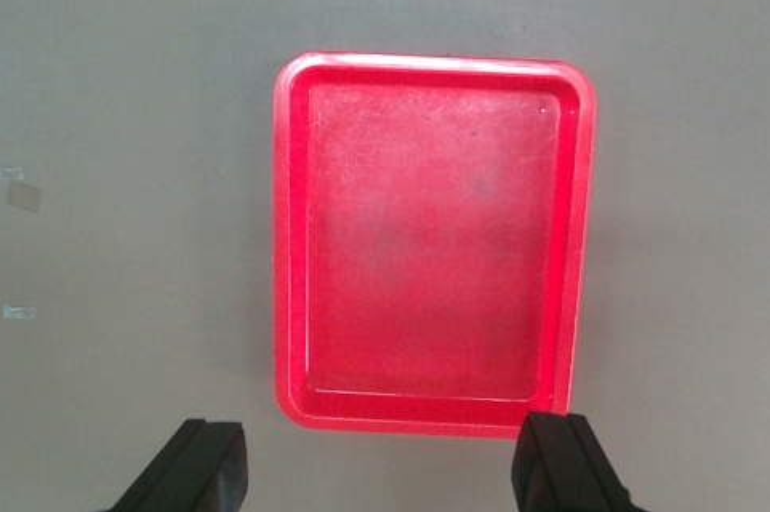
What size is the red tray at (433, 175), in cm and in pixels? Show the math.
Real span ≈ 33.2 cm
Edge pixels: (420, 432), (436, 58)
Apparent span = √((436 - 420)² + (432 - 58)²) = 374 px
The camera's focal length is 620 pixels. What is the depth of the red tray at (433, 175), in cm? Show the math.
Distance from the camera = focal length × real span / apparent span = 620 × 33.2 / 374 = 55.0 cm
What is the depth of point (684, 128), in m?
0.536
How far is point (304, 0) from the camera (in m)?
0.525
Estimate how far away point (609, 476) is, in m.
0.127
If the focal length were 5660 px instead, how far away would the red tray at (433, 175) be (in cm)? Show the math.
Distance from the camera = focal length × real span / apparent span = 5660 × 33.2 / 374 = 502.4 cm
